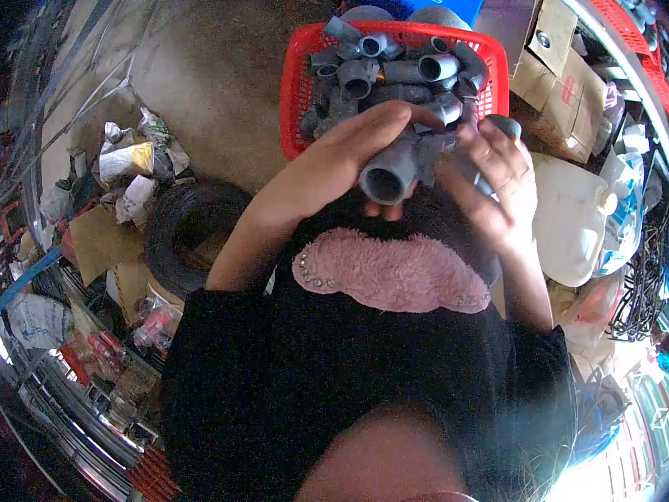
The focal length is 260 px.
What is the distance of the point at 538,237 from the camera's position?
1.717ft

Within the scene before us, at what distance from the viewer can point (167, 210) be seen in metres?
0.91

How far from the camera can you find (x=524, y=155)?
0.454 feet

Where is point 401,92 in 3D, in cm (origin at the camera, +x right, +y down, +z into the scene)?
(8.0, -19.2, 26.1)

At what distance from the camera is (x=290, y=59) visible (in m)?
0.27

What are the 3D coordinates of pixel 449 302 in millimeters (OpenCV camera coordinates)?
(90, 41, 186)

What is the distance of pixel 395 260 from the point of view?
0.20 metres

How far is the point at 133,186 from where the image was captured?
2.527ft

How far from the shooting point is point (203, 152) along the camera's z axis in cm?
100.7

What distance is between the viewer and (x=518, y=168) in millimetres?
135

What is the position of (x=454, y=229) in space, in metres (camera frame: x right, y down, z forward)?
(0.130, -0.023, 0.258)

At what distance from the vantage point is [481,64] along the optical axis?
21.3cm
